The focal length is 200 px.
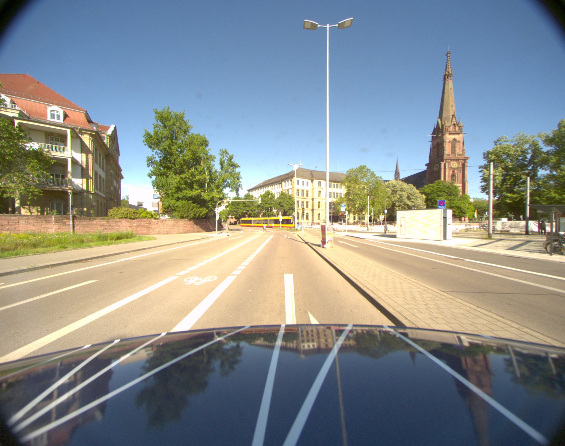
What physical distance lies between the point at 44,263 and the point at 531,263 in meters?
20.7

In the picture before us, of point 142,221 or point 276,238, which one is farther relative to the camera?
point 142,221

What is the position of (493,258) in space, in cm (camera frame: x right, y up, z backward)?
(1002, -159, -948)

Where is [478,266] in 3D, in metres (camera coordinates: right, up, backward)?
(7.81, -1.64, -7.94)

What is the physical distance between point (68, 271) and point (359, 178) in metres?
65.6

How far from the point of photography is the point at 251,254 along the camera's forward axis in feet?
35.7

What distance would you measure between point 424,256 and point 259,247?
9645mm

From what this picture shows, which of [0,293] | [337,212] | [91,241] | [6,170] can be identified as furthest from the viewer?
[337,212]

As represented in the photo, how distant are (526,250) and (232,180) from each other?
3422 centimetres

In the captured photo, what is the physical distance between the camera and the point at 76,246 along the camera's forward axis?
12269 millimetres

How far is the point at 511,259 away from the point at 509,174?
49655 mm

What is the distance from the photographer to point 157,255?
11.4 meters

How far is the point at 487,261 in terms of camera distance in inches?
345

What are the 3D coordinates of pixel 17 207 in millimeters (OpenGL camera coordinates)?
(-40523, 2706, -30242)

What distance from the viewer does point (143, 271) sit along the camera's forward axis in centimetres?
740

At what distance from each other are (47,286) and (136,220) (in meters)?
21.6

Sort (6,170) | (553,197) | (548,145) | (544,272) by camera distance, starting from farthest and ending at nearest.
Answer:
(548,145)
(553,197)
(6,170)
(544,272)

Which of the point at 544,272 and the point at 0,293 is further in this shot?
the point at 544,272

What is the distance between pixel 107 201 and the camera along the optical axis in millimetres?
39365

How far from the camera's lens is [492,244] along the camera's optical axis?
1544 centimetres

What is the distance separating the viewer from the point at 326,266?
7.37 meters

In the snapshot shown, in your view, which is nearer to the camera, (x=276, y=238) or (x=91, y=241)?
(x=91, y=241)

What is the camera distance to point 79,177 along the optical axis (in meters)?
29.2
